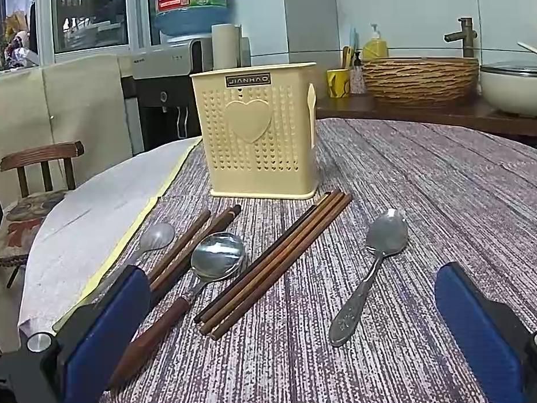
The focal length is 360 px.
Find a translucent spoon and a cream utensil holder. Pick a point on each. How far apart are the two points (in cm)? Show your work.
Translucent spoon: pixel (154, 240), depth ≈ 31.8 cm
Cream utensil holder: pixel (258, 139), depth ≈ 40.5 cm
Gap across the image ≈ 13.8 cm
Depth gap = 40.5 - 31.8 = 8.7 cm
Distance = sqrt(gap across the image^2 + depth gap^2) = sqrt(13.8^2 + 8.7^2) = 16.3 cm
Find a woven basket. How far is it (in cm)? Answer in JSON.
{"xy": [422, 78], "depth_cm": 90.5}
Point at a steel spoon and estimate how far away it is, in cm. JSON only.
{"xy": [370, 272], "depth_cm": 26.1}
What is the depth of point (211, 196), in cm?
43.9
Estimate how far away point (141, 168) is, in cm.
57.9
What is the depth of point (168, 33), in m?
1.093
